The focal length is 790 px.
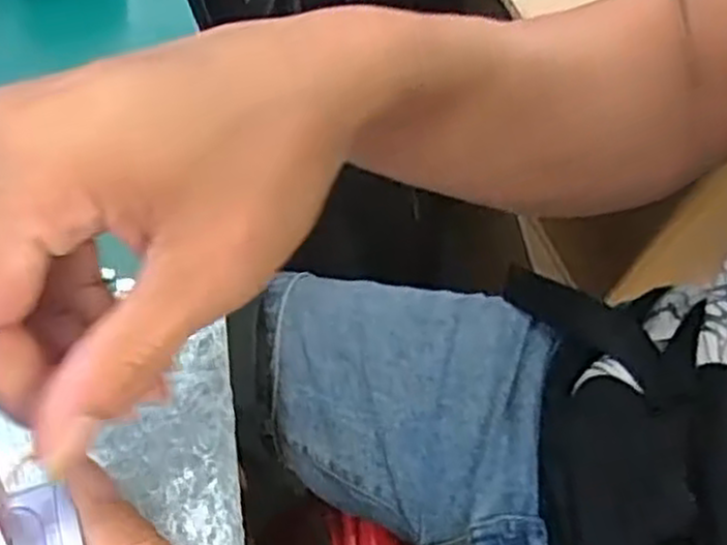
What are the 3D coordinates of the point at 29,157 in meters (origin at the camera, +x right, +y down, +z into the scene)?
(-0.071, -0.025, 0.163)

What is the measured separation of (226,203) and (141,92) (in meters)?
0.032

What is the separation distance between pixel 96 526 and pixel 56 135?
0.109m

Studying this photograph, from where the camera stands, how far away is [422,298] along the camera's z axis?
0.582 m

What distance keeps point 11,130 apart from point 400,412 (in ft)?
1.293

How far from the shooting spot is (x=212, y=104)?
7.46 inches

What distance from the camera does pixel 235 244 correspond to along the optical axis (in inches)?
7.34

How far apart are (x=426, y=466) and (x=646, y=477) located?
0.445 ft

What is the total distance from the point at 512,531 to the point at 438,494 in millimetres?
70

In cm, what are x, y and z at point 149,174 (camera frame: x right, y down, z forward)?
(-4.9, -2.2, 17.6)

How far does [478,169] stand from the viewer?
306mm

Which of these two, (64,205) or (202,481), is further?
(202,481)

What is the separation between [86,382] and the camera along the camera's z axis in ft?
0.587

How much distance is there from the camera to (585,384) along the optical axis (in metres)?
0.454

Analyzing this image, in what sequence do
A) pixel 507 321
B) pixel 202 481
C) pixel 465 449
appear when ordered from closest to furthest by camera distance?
pixel 202 481
pixel 465 449
pixel 507 321

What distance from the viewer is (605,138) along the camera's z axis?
33.6 cm

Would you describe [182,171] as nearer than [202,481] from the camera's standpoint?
Yes

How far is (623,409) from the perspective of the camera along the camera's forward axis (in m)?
0.439

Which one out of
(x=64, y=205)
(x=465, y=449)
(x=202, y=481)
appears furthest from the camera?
(x=465, y=449)

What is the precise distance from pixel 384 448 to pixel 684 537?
18.9cm

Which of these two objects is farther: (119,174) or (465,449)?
(465,449)

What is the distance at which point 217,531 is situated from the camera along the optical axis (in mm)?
259

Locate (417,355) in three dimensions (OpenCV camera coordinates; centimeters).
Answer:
(3.2, 5.6, 53.6)
